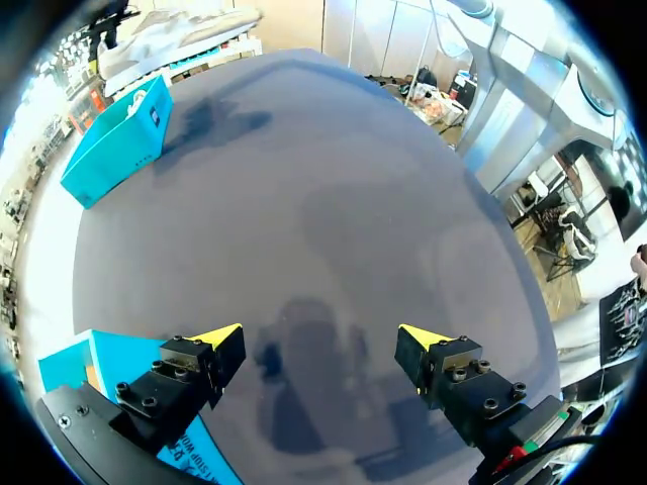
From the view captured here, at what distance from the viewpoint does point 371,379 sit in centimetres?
22.0

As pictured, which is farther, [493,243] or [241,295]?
[493,243]

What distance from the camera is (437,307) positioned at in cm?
25.8

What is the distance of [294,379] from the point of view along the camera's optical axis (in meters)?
0.218

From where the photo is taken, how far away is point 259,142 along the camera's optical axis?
0.372 meters

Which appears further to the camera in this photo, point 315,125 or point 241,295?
point 315,125

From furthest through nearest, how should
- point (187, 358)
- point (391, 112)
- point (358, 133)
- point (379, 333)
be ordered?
point (391, 112) → point (358, 133) → point (379, 333) → point (187, 358)

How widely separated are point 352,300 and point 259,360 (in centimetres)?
13.8

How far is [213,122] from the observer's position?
0.409m

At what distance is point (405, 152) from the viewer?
37.9cm

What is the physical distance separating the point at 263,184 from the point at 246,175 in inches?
1.62

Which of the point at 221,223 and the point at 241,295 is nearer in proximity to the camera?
the point at 241,295

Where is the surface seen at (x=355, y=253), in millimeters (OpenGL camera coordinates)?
(45, -8, -286)

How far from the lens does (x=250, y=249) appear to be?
0.283m

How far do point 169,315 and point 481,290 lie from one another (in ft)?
1.559

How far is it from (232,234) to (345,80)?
0.591 metres

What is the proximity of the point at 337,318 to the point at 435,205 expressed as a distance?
250 millimetres

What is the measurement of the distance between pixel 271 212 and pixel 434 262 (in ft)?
0.828

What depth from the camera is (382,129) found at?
40.5 cm

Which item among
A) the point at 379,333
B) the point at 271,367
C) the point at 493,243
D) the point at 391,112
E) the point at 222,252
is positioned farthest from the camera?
the point at 391,112

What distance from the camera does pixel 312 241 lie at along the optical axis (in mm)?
290

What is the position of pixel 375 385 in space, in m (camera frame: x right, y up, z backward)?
(0.066, -0.169, -0.217)

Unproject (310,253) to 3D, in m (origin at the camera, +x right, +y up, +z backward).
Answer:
(-0.014, -0.008, -0.284)
